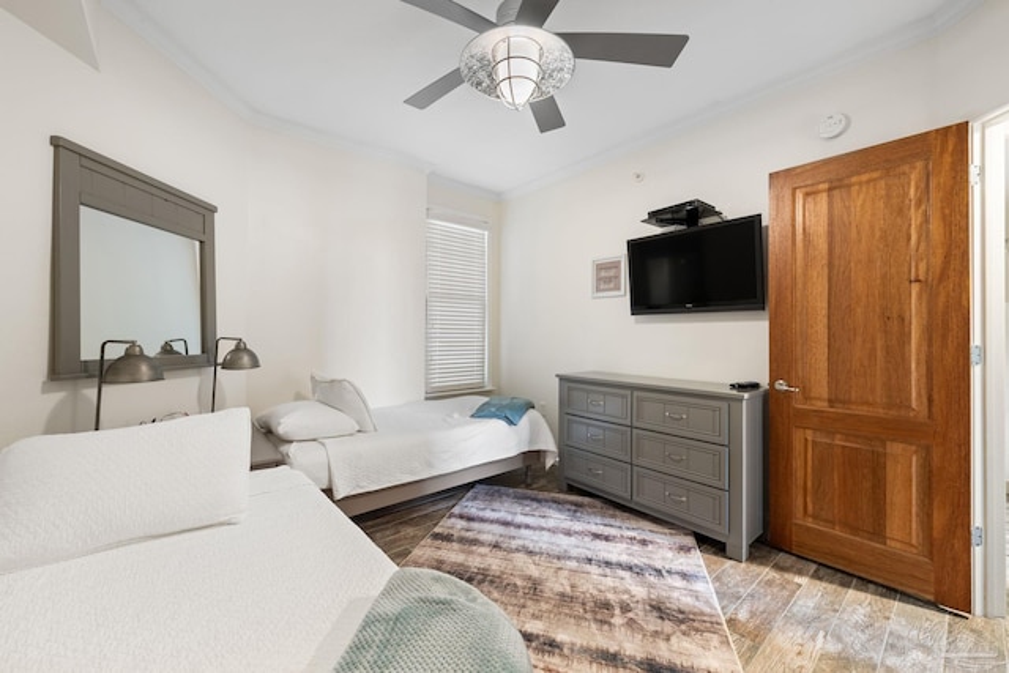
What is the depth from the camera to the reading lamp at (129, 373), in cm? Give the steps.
Edges: (100, 345), (100, 429)
Physical span across the view ≈ 31.2 cm
Apparent span = 429 - 345 = 84 px
Focal length ≈ 420 px
Depth = focal length · physical span / apparent span = 420 · 31.2 / 84 = 156.0 cm
